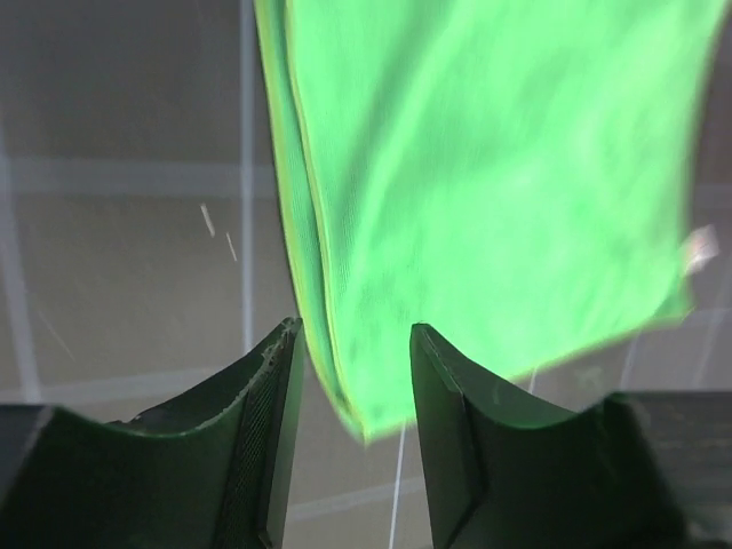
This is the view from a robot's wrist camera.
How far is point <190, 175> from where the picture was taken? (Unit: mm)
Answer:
approx. 221 millimeters
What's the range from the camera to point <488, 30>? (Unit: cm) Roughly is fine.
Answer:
approx. 26 centimeters
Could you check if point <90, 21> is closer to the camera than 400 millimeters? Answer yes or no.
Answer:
yes
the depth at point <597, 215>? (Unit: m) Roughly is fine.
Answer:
approx. 0.33 meters
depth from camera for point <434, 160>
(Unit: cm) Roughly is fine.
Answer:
approx. 27 centimeters
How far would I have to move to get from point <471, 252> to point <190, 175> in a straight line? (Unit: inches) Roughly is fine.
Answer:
approx. 7 inches
